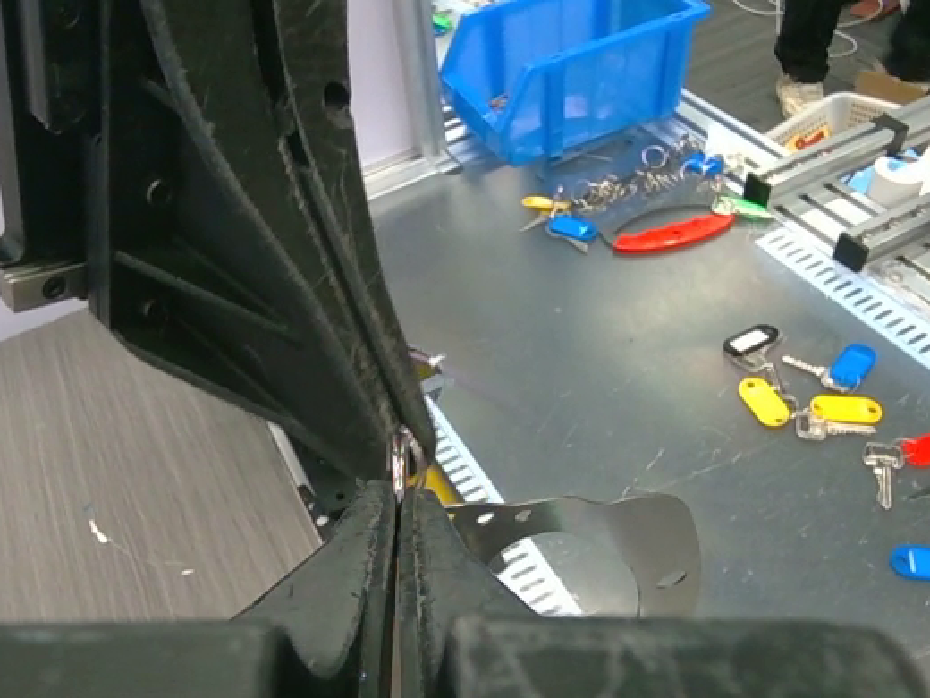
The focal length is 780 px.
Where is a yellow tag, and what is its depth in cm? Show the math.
Location: (766, 405)
Opposite edges: (745, 378), (783, 425)
Size in pixels = sqrt((783 - 745)^2 + (425 - 378)^2) = 60 px
Actual size ≈ 4.7 cm
Distance = focal length * actual size / size in pixels = 780 * 4.7 / 60 = 61.1 cm
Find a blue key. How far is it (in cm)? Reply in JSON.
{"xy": [925, 562], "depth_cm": 48.1}
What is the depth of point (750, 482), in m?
0.541
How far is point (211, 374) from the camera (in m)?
0.181
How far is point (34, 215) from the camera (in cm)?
17.0
